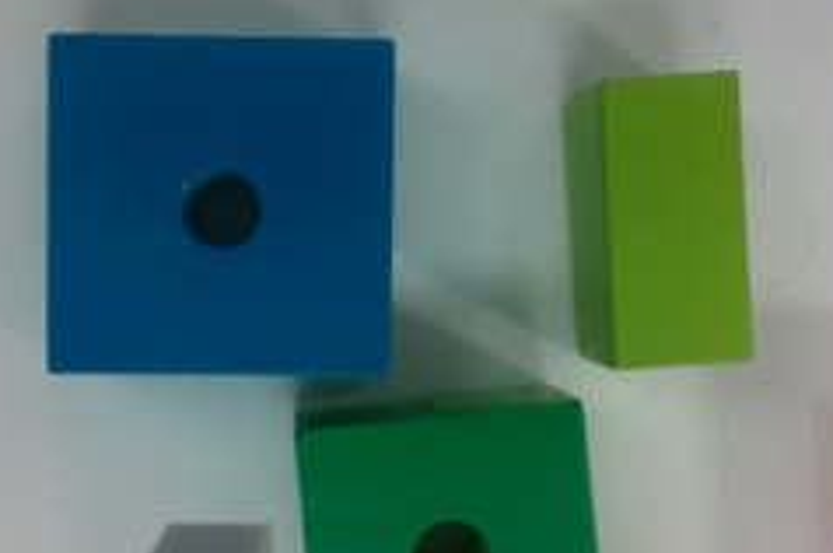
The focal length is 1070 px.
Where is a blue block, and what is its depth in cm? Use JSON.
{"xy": [187, 138], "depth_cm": 21.7}
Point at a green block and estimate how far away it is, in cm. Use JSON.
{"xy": [656, 141], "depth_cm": 22.0}
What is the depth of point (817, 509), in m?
0.25
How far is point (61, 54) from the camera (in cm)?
21.5
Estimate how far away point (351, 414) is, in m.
0.23
